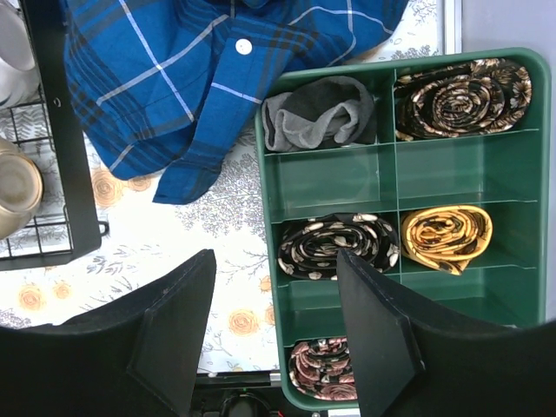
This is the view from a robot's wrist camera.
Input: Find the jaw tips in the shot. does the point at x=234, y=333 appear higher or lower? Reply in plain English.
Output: In the shot, the point at x=234, y=333 appears lower than the jaw tips.
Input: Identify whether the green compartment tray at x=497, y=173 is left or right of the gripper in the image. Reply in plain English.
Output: Right, I think.
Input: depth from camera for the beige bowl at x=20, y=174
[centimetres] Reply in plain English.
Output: Estimated at 32.2 cm.
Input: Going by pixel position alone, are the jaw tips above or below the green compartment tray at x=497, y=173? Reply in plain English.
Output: In the photo, the jaw tips are below the green compartment tray at x=497, y=173.
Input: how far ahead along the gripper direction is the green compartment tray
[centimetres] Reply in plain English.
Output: 16.3 cm.
